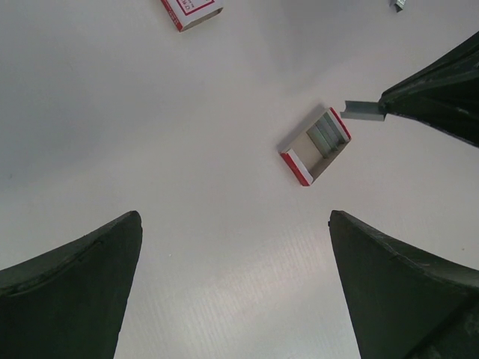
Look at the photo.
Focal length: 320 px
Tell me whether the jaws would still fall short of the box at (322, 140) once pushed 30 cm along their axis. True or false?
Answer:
False.
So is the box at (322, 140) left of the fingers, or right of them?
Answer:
right
